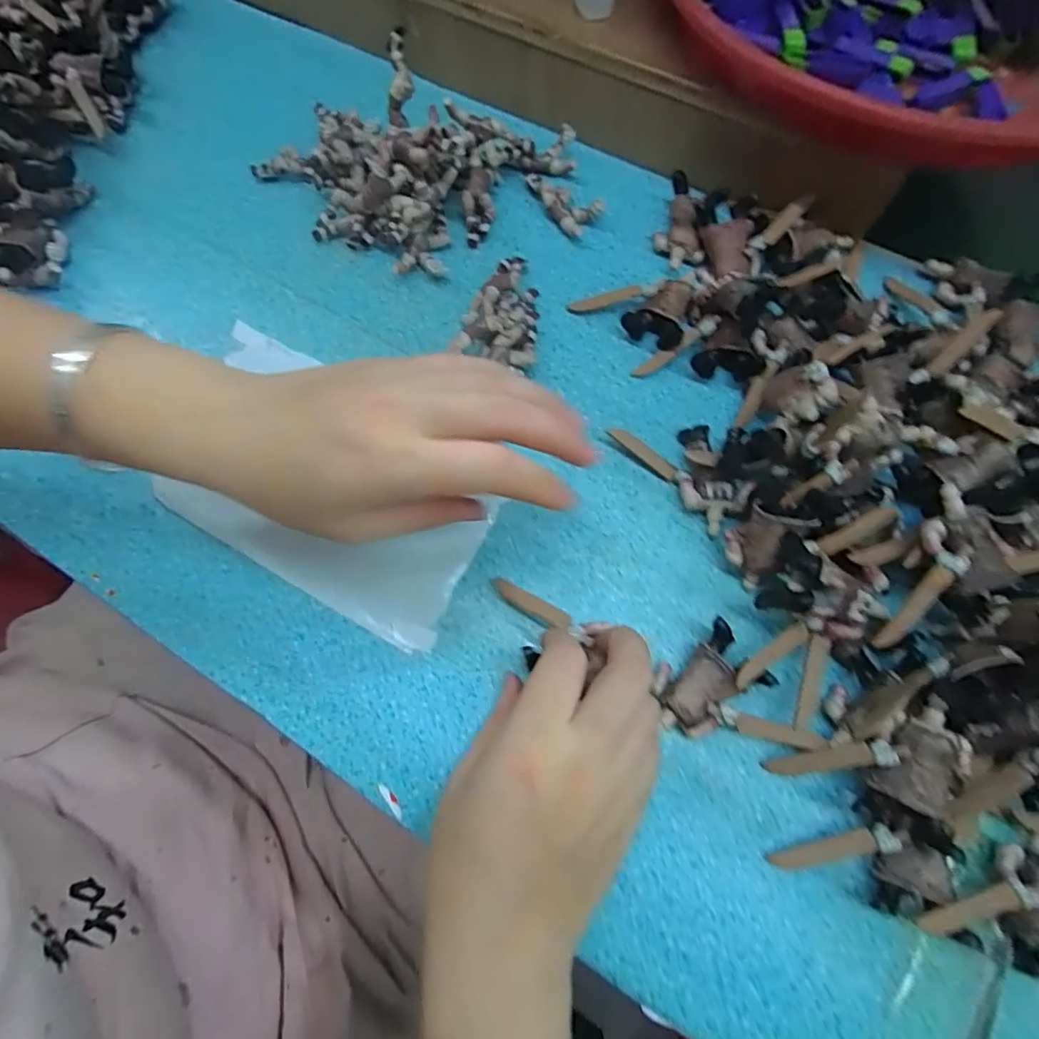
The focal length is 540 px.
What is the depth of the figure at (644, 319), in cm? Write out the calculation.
Edges: (570, 313), (708, 274)
Actual span ~ 8.8 cm
Span in the image = sqrt((708 - 570)**2 + (313 - 274)**2) = 143 px
Distance from the camera = focal length * actual span / span in the image = 540 * 8.8 / 143 = 33.2 cm
